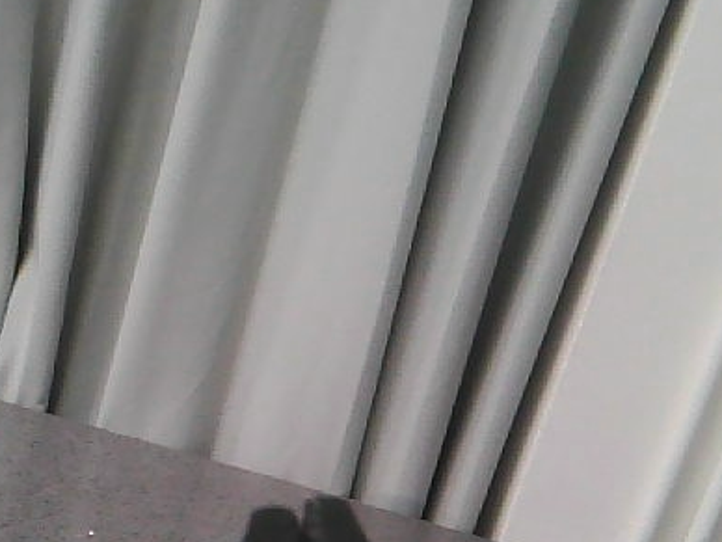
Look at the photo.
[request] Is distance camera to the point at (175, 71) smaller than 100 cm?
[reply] Yep.
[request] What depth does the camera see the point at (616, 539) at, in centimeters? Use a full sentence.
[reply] Seen from the camera, the point at (616, 539) lies at a depth of 85.2 cm.
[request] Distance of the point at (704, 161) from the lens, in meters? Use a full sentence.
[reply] In this image, the depth of the point at (704, 161) is roughly 0.798 m.
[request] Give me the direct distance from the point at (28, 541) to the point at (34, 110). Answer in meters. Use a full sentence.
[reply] As the crow flies, the point at (28, 541) to the point at (34, 110) is 0.389 m.
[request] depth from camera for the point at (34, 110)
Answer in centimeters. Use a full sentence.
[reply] The point at (34, 110) sits 81.0 cm from the camera.
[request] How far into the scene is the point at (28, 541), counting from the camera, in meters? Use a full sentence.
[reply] The distance from the camera to the point at (28, 541) is 0.612 m.
